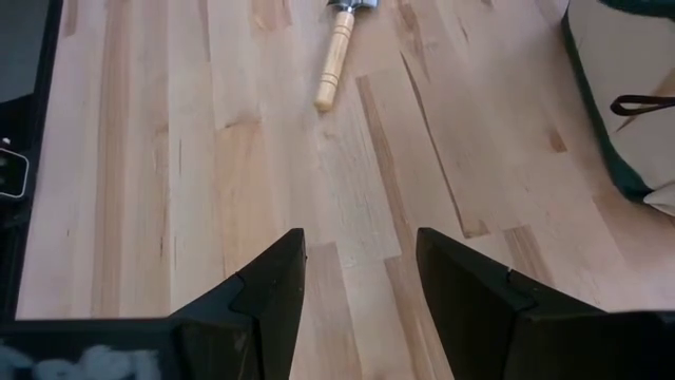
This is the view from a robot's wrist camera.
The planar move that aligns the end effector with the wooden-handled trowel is fourteen millimetres to the left and forty-seven millimetres up.
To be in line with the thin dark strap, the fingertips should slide one hundred sixty-one millimetres to the right.
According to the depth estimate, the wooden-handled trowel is two hundred eighty-five millimetres from the camera.
